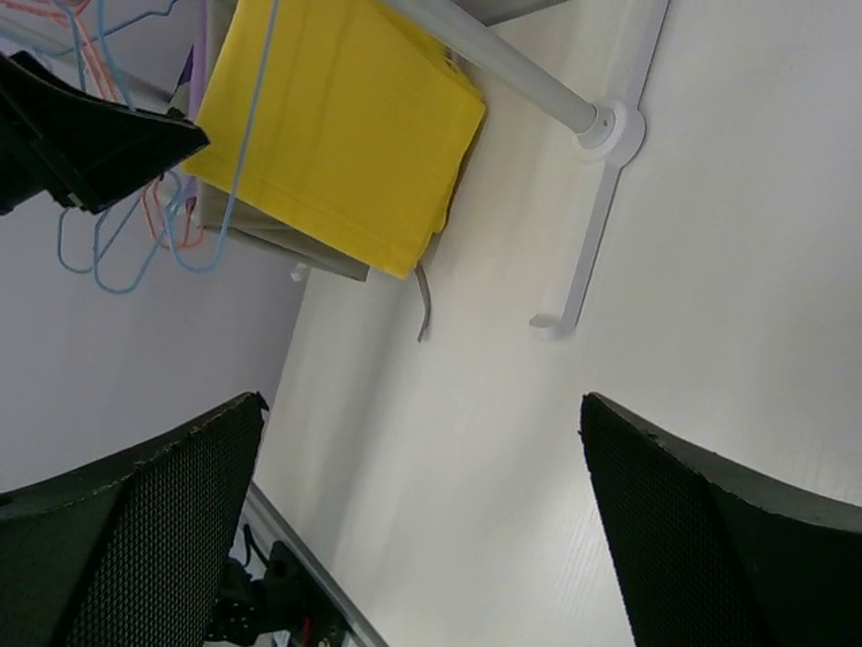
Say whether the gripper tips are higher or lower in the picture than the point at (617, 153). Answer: Lower.
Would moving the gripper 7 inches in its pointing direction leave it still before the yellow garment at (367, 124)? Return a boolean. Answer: True
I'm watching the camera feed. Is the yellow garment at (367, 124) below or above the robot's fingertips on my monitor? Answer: Above.
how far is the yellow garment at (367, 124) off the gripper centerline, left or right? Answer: Left: 59 millimetres.
